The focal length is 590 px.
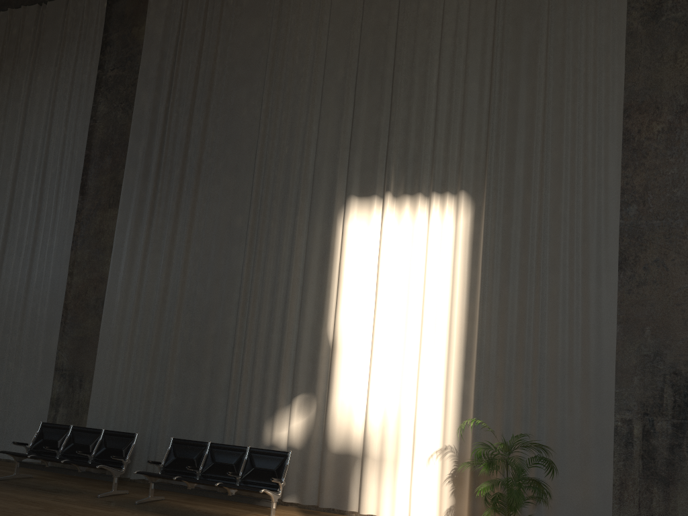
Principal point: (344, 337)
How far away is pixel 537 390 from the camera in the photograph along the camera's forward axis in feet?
23.5

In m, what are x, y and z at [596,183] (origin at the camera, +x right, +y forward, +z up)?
(3.13, 7.31, 1.92)

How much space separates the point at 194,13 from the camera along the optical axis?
10018mm

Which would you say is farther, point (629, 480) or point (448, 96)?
point (448, 96)

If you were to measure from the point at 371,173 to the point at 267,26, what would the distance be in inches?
127

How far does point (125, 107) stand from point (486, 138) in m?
6.48

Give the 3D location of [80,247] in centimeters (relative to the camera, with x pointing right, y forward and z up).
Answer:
(-463, 1037, 159)

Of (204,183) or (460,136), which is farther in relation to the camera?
(204,183)

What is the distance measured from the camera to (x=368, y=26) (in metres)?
8.76

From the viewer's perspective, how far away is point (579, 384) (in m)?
7.06

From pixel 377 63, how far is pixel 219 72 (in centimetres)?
274

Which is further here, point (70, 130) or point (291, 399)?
point (70, 130)

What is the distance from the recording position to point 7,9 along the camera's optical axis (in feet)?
39.4

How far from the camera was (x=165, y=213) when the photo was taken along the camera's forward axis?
9.65m

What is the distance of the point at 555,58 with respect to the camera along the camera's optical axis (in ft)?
25.4

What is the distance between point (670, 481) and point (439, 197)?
176 inches

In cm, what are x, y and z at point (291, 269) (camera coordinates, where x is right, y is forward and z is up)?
(-77, 859, 99)

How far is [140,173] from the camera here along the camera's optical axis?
32.5ft

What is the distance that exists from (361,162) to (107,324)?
4.88m

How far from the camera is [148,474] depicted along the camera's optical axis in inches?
288

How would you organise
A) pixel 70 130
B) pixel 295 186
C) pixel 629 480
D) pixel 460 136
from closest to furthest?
1. pixel 629 480
2. pixel 460 136
3. pixel 295 186
4. pixel 70 130

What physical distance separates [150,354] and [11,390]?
2.96 m

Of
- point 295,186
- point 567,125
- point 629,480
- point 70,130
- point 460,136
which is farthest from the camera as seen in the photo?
point 70,130
